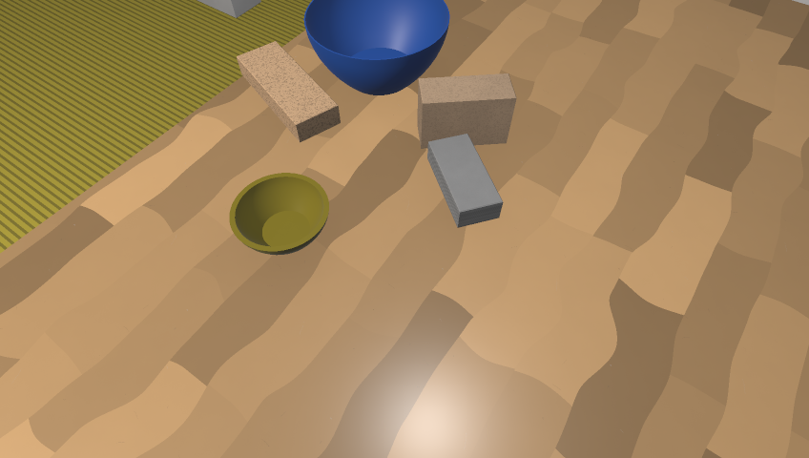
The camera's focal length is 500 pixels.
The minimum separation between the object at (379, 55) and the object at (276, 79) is 20 mm.
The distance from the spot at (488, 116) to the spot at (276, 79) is 235 mm.
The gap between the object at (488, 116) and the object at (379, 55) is 22 mm.
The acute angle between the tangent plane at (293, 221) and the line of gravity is 90 deg.
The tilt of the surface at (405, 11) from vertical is 25 deg.
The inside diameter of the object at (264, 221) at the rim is 76 mm.
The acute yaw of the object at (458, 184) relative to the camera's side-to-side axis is 74 deg.
